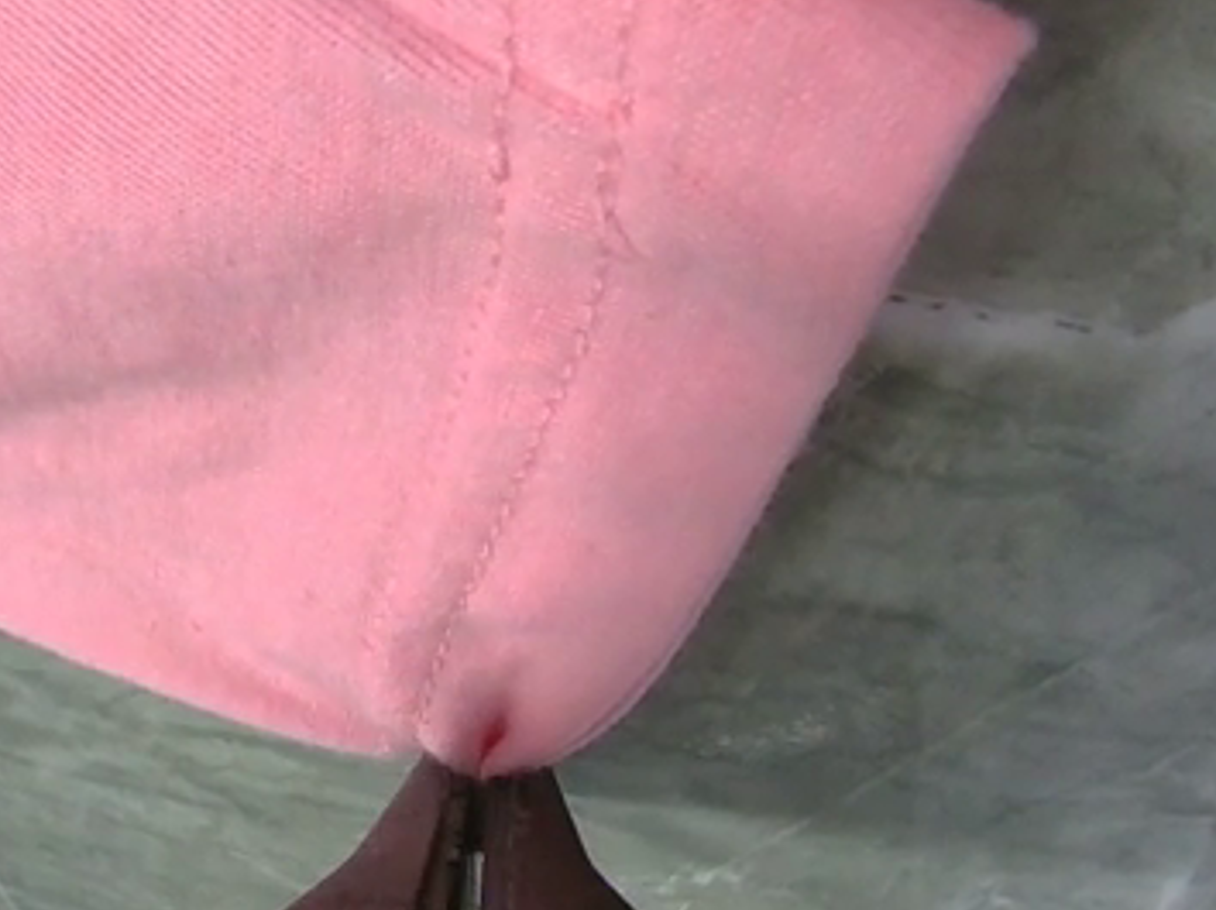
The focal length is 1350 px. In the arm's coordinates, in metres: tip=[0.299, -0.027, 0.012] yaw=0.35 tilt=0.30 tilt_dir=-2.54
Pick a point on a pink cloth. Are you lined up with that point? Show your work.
Pink cloth: at (290, 252)
Where the gripper would land: (493, 755)
Gap right in the picture ≈ -0.008 m
Gap up in the picture ≈ 0.076 m
Picture right, in the arm's axes = (cos(yaw), sin(yaw)) = (cos(0.35), sin(0.35)) = (0.939, 0.343)
Picture up, in the arm's axes = (-sin(yaw), cos(yaw)) = (-0.343, 0.939)
Move = gap right × picture right + gap up × picture up = -0.008 × (0.939, 0.343) + 0.076 × (-0.343, 0.939) = (-0.034, 0.069) m
Target = tip + move = (0.299, -0.027) + (-0.034, 0.069) = (0.265, 0.042) m
Distance to move = √((-0.034)² + 0.069²) = 0.077 m
Lined up (within 0.02 m)? 0.077 ≥ 0.02, so no
